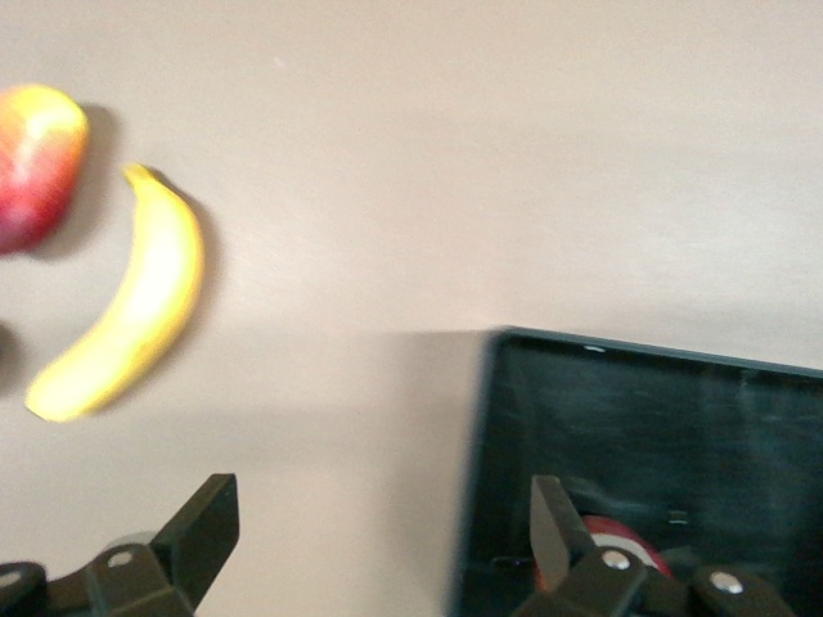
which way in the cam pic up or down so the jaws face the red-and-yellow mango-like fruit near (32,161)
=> Go up.
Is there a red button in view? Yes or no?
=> No.
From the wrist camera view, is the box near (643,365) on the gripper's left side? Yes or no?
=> No.
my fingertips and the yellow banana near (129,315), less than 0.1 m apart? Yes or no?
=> No.
